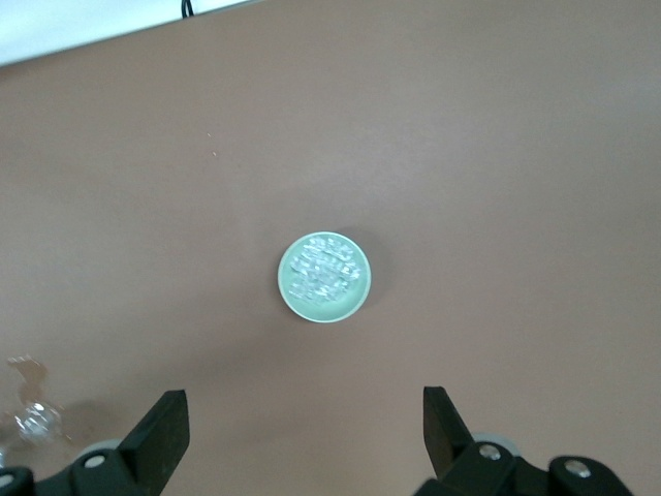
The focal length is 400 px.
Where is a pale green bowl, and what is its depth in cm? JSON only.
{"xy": [328, 312], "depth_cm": 61.2}
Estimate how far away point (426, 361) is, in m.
0.658
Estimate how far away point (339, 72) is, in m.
0.616
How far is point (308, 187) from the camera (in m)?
0.630
